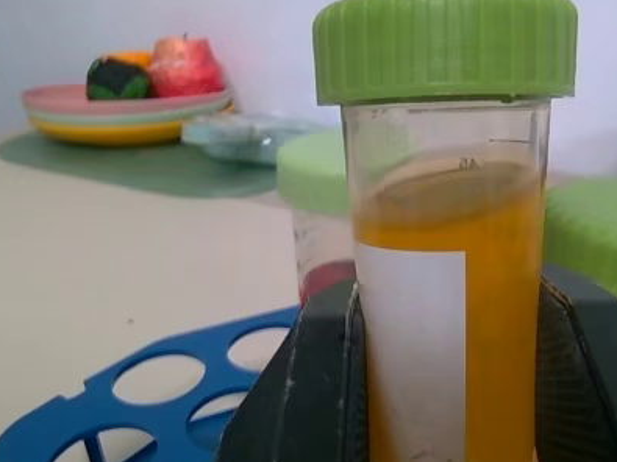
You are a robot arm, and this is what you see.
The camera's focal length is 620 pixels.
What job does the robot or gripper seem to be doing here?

It seems to be handling capped tubes near a rack with round holes.

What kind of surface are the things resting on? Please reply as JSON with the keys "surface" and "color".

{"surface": "tabletop", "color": "off-white"}

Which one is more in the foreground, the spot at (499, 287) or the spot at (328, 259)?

The spot at (499, 287).

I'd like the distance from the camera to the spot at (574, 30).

74 millimeters.

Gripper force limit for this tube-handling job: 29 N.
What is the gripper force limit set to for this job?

29 N

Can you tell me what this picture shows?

A close-up of a green-capped clear tube of orange liquid between dark gripper fingers, with a blue rack, other green-capped containers and a stack of colorful plates behind it on a pale table.

